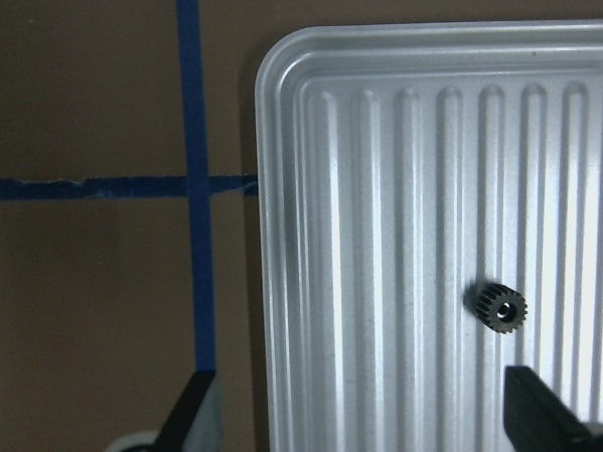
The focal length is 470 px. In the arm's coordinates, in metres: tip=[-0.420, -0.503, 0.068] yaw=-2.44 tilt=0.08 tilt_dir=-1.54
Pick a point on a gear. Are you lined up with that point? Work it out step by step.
Gear: pixel (499, 306)
Going straight down, the gripper lands at: (342, 321)
Gap right in the image ≈ 0.075 m
Gap up in the image ≈ 0.007 m
Image right, in the arm's axes = (cos(yaw), sin(yaw)) = (cos(-2.44), sin(-2.44)) = (-0.764, -0.645)
Image up, in the arm's axes = (-sin(yaw), cos(yaw)) = (0.645, -0.764)
Move = gap right · image right + gap up · image up = 0.075 · (-0.764, -0.645) + 0.007 · (0.645, -0.764) = (-0.053, -0.054) m
New position = tip + move = (-0.420, -0.503) + (-0.053, -0.054) = (-0.473, -0.557) m
Distance to move = √((-0.053)² + (-0.054)²) = 0.076 m
Lined up (within 0.02 m)? 0.076 ≥ 0.02, so no
